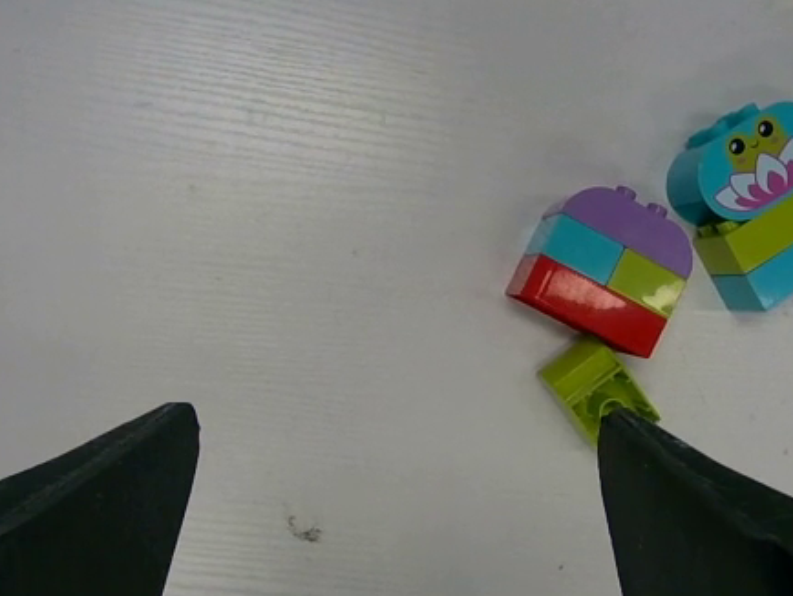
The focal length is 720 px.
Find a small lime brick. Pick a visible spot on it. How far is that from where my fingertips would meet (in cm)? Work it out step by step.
Where the fingertips would meet: at (392, 421), depth ≈ 14.9 cm
Small lime brick: at (587, 384), depth ≈ 31.2 cm
Ahead = object depth - fingertip depth = 31.2 - 14.9 = 16.3 cm
Right of the fingertips ≈ 7.9 cm
Down from the fingertips ≈ 0.2 cm
Total distance = sqrt(ahead^2 + right^2 + down^2) = sqrt(16.3^2 + 7.9^2 + 0.2^2) = 18.1 cm
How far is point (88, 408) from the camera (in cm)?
31.2
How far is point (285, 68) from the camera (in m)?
0.31
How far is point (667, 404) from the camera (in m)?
0.34
